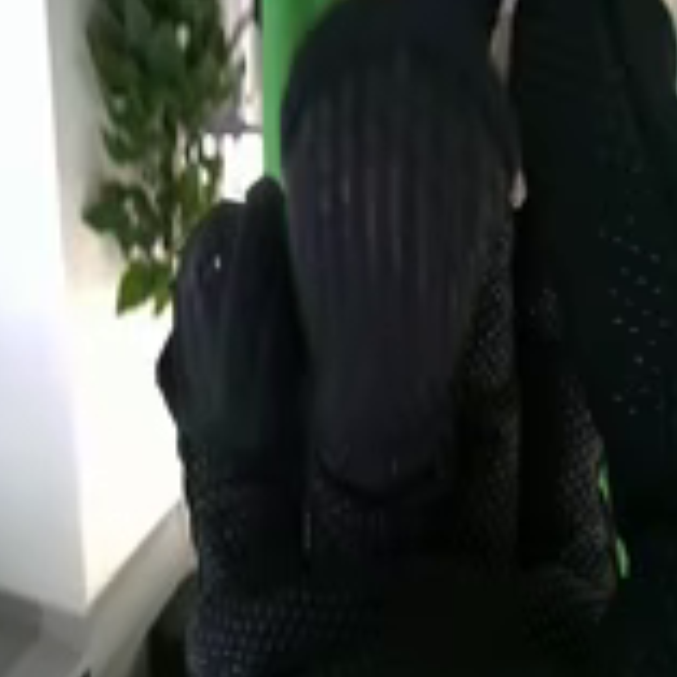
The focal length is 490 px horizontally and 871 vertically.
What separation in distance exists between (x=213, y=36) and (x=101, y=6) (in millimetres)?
465

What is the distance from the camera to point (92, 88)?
84.10 inches

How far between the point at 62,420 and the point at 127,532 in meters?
0.61

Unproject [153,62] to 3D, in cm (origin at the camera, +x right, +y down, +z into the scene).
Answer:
(-79.5, -67.4, 216.6)

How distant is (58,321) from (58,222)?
24.1cm

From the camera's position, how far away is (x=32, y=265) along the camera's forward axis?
2.12 metres

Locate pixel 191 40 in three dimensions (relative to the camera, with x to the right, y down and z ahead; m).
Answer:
(-0.670, -0.775, 2.292)

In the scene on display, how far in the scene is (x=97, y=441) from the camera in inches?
95.00

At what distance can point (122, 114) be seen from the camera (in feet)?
7.14

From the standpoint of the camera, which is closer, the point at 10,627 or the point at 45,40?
the point at 45,40

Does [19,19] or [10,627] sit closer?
[19,19]

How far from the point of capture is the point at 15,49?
1.95m

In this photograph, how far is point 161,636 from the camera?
10.154 ft

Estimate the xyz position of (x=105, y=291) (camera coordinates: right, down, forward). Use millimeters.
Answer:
(-1054, -125, 2334)

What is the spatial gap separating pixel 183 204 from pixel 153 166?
180 millimetres

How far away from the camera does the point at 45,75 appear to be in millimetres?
1951

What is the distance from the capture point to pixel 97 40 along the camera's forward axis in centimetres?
207.4

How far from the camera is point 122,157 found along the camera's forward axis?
2.24 m

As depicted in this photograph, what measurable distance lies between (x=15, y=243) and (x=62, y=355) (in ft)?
1.01

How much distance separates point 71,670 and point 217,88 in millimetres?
1770
